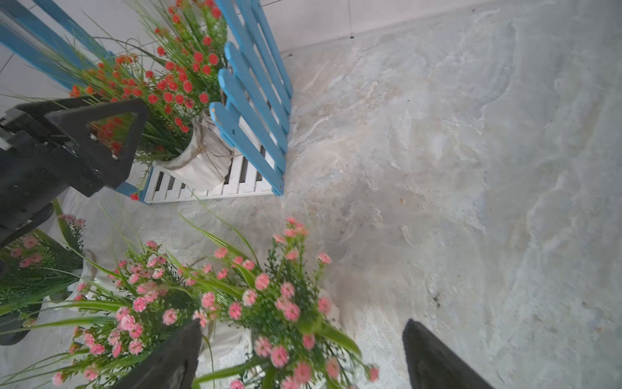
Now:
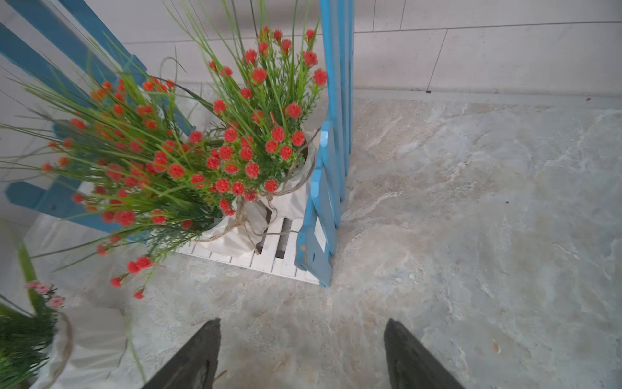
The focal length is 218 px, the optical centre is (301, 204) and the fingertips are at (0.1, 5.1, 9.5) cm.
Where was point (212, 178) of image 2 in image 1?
[162, 96]
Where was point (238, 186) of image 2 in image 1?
[179, 97]
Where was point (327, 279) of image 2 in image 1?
[280, 188]
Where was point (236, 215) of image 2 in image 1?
[196, 141]
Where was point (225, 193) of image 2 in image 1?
[173, 105]
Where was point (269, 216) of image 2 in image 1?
[231, 155]
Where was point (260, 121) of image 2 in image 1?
[187, 53]
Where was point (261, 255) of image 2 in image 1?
[229, 183]
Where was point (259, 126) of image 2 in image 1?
[188, 57]
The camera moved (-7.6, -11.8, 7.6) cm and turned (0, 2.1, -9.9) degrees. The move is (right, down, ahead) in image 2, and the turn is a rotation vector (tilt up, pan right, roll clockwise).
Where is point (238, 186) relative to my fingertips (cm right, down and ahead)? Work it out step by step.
Match in image 1: (179, 97)
Lens distortion: small, but non-square pixels can throw off triangulation
Depth: about 15.8 cm
Right of the camera = (x - centre x) * depth / focal length = (238 - 301) * 15.8 / 218 = -4.6 cm
Down from the camera = (y - centre y) * depth / focal length = (186 - 204) * 15.8 / 218 = -1.3 cm
From the fingertips = (right, down, depth) - fingertips = (-4.6, -1.3, 15.8) - (0.1, 5.1, 9.5) = (-4.7, -6.4, 6.3) cm
Would closing now pinch that exact spot? no
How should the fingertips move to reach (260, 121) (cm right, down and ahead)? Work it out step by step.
Match in image 1: (187, 53)
Lens distortion: small, but non-square pixels can throw off triangulation
Depth: about 16.7 cm
Right of the camera: about -3.2 cm
Down from the camera: about -6.0 cm
From the fingertips = (right, down, depth) - fingertips = (-3.2, -6.0, 16.7) - (0.1, 5.1, 9.5) = (-3.3, -11.1, 7.2) cm
Would closing now pinch that exact spot? no
